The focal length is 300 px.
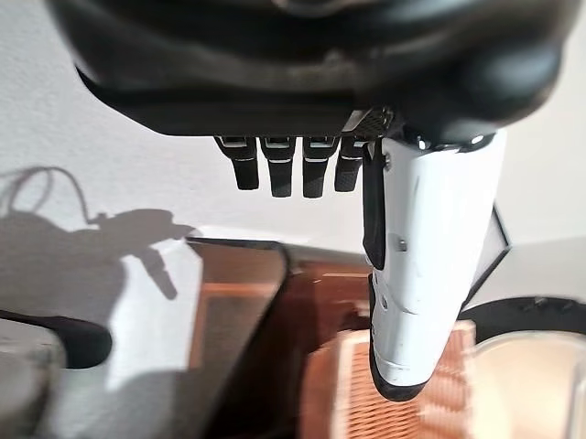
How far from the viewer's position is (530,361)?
484 millimetres

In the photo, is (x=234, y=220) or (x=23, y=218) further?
(x=234, y=220)

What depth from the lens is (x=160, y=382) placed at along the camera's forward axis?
1.979ft

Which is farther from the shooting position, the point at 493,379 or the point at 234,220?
the point at 234,220

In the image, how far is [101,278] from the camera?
55.6 centimetres

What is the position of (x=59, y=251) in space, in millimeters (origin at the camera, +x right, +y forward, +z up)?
(-427, 525, -64)

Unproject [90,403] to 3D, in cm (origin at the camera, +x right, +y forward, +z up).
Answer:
(-39.1, 54.7, -34.9)

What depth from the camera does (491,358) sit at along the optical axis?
490 mm

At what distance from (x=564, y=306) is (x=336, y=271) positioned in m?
0.482

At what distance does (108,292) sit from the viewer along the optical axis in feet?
1.841

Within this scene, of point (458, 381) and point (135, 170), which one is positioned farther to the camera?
point (135, 170)

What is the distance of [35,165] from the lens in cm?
51.0

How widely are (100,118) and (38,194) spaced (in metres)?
0.171

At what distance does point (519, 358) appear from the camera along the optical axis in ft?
1.598

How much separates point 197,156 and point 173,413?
54.1cm

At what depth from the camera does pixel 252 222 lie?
72.2 cm

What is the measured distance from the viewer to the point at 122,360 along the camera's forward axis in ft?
1.879

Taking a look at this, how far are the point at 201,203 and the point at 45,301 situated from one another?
1.045 ft

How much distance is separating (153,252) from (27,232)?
0.199 m

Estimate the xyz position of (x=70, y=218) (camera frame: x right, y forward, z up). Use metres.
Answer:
(-0.415, 0.533, -0.005)

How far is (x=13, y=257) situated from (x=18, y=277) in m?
0.035
